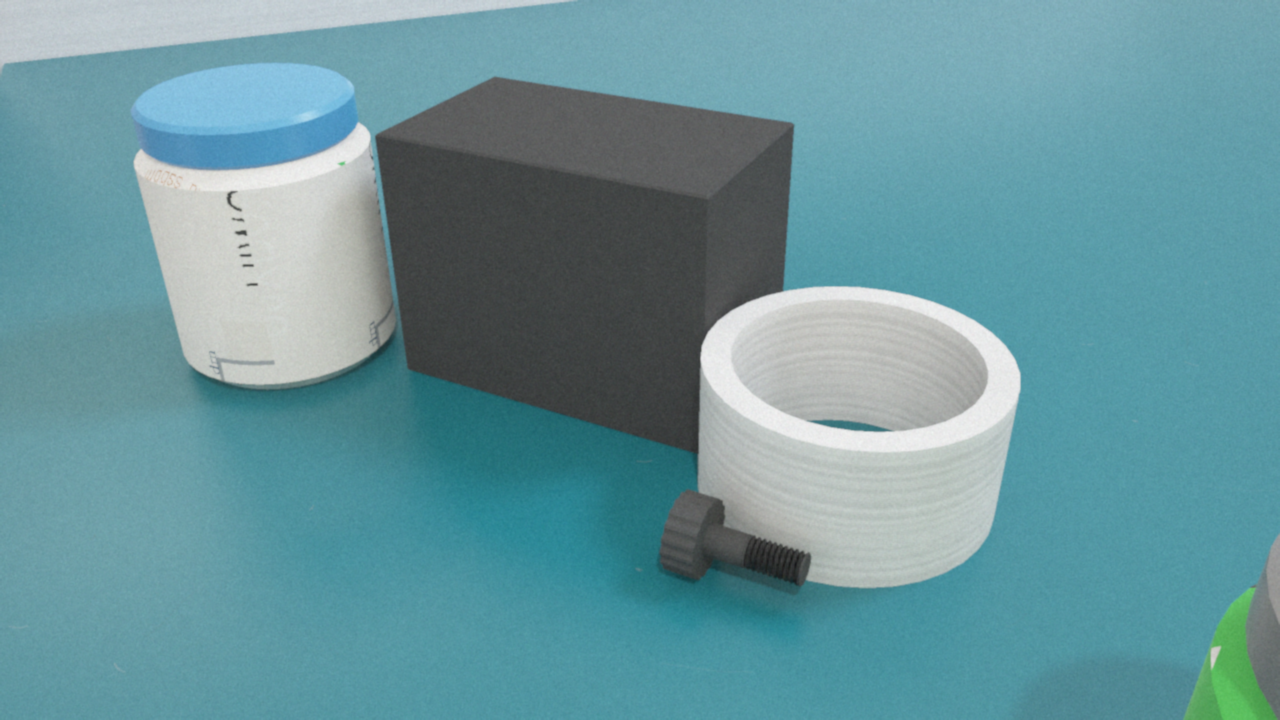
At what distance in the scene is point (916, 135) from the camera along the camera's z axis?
631mm

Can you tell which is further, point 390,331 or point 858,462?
point 390,331

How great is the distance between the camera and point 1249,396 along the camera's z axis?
39.7 centimetres

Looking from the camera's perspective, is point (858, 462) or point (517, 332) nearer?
point (858, 462)

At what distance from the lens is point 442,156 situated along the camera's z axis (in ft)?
1.18

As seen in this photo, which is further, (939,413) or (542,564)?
(939,413)

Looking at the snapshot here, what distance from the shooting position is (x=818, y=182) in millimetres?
572

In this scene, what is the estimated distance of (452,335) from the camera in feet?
1.30

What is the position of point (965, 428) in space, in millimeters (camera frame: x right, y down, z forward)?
(88, 19, 298)

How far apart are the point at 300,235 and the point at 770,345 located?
164 mm

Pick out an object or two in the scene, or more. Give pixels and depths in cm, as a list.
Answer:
- bolt [710, 541]: 30.9 cm

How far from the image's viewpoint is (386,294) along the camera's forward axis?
16.58 inches

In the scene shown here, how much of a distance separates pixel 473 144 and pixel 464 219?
0.084 ft

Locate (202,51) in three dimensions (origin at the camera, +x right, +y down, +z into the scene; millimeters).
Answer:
(-316, -223, 792)

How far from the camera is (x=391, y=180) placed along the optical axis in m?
0.37

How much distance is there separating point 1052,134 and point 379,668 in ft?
1.65

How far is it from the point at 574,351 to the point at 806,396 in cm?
8.2

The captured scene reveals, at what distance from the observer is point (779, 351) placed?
36.6cm
